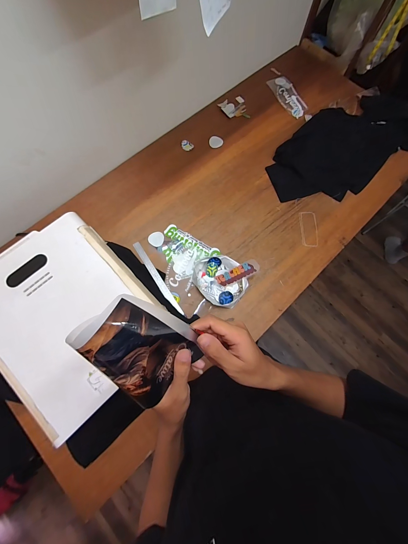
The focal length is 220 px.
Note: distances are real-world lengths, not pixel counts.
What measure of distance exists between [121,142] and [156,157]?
14.4 centimetres

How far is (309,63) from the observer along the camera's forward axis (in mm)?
1189

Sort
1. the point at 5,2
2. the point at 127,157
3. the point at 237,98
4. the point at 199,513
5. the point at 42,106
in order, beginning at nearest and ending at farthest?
the point at 199,513 < the point at 5,2 < the point at 42,106 < the point at 127,157 < the point at 237,98

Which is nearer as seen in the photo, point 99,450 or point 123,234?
point 99,450

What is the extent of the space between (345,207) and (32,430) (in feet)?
4.465

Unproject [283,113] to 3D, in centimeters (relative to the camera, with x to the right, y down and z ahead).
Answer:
(38.0, -75.2, 105.9)

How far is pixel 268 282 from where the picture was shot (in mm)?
843

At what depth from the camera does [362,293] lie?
1.702m

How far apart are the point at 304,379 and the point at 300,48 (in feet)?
5.539

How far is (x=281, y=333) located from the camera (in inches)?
61.71

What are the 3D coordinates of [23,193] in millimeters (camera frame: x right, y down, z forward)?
(-671, -290, 826)

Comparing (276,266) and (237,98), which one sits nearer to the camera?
(276,266)

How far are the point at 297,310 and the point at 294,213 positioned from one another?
932 mm

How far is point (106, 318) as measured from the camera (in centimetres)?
21.1

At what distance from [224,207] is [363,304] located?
148.3 cm

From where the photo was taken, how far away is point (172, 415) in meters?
0.286

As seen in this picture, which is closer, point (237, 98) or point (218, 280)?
point (218, 280)

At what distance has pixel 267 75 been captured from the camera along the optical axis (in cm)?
114.5

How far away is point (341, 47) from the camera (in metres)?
1.097

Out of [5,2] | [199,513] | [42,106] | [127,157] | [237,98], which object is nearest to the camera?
[199,513]

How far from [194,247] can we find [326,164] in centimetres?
67.1

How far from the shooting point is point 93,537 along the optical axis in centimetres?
116.2

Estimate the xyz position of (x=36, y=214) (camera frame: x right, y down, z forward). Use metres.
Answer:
(-0.678, -0.231, 0.899)
